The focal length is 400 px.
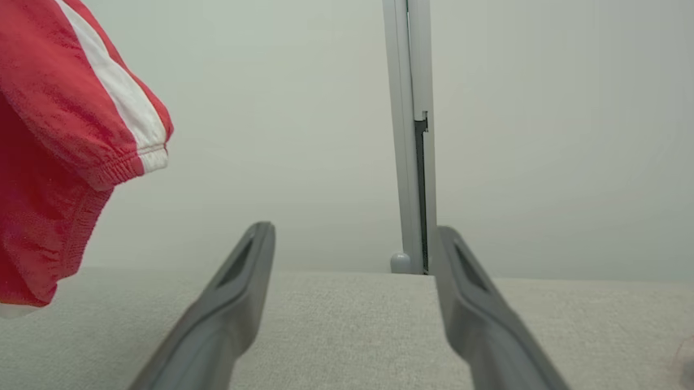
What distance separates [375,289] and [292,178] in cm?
37.2

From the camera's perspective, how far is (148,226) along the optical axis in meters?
0.891

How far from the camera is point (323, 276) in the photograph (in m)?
0.472

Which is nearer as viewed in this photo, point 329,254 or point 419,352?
point 419,352

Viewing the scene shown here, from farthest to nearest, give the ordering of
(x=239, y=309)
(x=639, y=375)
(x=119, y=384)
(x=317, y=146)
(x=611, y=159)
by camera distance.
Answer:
(x=317, y=146) > (x=611, y=159) > (x=119, y=384) > (x=639, y=375) > (x=239, y=309)

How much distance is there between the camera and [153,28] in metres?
0.721

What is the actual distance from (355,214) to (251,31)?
35.8 centimetres

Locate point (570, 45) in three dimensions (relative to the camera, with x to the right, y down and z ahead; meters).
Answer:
(0.311, -0.208, 0.549)

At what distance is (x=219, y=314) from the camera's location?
0.077 metres

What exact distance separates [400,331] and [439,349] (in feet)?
0.132

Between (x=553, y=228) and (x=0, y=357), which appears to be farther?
(x=553, y=228)

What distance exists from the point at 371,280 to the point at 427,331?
4.77 inches

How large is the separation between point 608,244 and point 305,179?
0.525m

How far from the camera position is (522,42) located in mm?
565

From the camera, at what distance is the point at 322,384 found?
0.948ft

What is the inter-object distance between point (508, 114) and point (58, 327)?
643 millimetres

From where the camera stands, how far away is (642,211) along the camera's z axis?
1.942 ft

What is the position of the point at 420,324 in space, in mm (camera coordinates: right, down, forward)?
(66, 116, 348)

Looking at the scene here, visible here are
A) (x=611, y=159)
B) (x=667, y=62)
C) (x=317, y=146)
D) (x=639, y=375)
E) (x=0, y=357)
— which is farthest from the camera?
(x=317, y=146)

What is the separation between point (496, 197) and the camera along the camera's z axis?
65.2cm

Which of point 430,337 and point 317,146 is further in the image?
point 317,146

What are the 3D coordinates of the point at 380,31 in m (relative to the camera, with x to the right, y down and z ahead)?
(0.052, -0.251, 0.617)

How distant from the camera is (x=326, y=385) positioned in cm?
28.7
